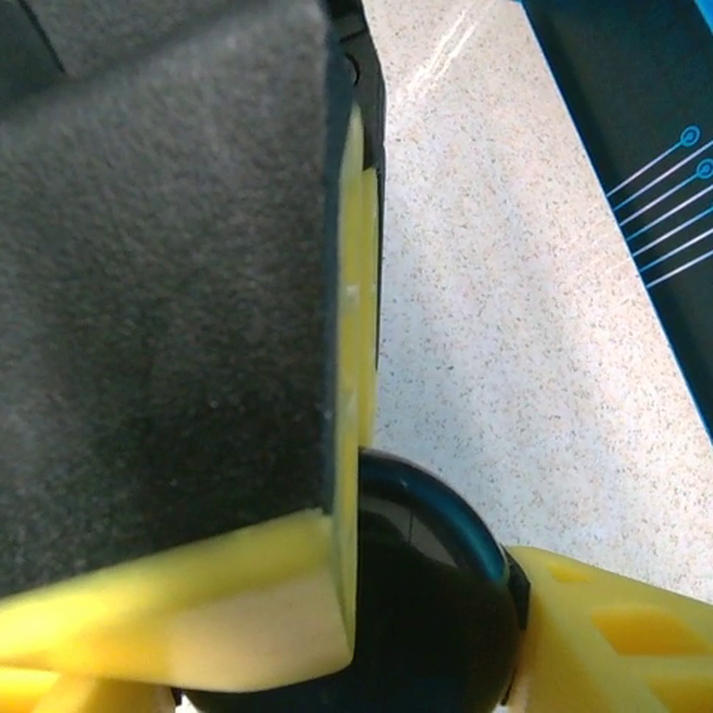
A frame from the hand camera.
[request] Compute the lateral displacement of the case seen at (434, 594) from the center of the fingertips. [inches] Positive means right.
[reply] 0.4
